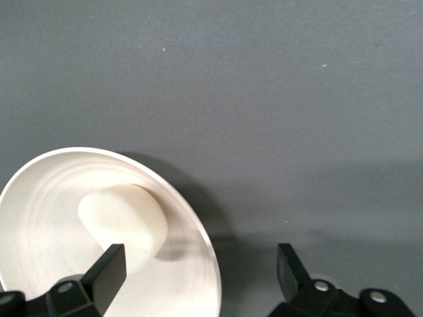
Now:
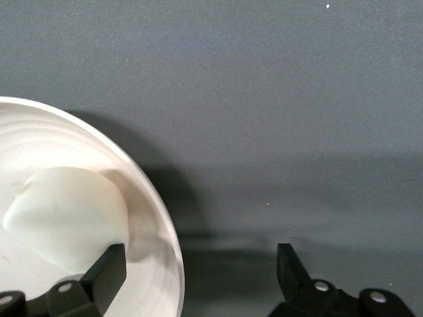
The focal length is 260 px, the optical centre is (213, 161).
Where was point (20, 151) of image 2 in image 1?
[86, 184]
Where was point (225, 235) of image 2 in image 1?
[250, 237]
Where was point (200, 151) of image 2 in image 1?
[224, 172]
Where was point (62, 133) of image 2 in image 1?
[118, 167]
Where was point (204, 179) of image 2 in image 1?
[229, 194]
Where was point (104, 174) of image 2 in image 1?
[151, 196]
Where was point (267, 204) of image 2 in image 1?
[281, 209]
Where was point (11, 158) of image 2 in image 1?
[79, 190]
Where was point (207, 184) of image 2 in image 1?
[232, 198]
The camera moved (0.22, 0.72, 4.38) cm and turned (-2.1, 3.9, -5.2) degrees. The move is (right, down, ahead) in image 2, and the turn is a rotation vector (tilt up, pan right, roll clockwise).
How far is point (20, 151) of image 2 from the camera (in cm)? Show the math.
In image 1: (86, 184)
Lens distortion: small
Without the rotation = (86, 184) rotated by (2.1, -3.9, 5.2) degrees = (62, 162)
Shift in x = 62 - 20 = 42 px
Pixels from centre = 62 - 213 = -151 px
Depth = (focal length · move right - pixels from centre · move ahead) / shift = (260 · 0.22 - (-151) · 4.38) / 42 = (57.2 - (-661.38)) / 42 = 718.58 / 42 = 17.1 cm
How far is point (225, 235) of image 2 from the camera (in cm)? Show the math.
In image 1: (250, 237)
Lens distortion: small
Without the rotation = (250, 237) rotated by (2.1, -3.9, 5.2) degrees = (225, 229)
Shift in y = 229 - 235 = -6 px, too small to triangulate
Estimated depth ≈ 16.6 cm
